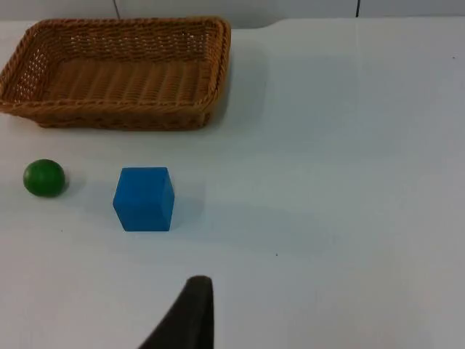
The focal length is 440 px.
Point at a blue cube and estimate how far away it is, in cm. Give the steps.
Location: (144, 196)
Opposite edges: (143, 168), (143, 230)
Apparent size = 230 - 168 = 62 px
Physical size: about 6.7 cm
Distance = focal length * physical size / apparent size = 440 * 6.7 / 62 = 47.5 cm
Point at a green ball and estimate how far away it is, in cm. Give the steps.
Location: (44, 176)
Opposite edges: (44, 159), (44, 196)
Apparent size = 196 - 159 = 37 px
Physical size: about 4.2 cm
Distance = focal length * physical size / apparent size = 440 * 4.2 / 37 = 49.9 cm
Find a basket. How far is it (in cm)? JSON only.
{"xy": [121, 74], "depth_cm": 64.0}
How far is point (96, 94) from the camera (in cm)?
61.3
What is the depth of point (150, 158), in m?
0.548
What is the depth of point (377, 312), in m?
0.400
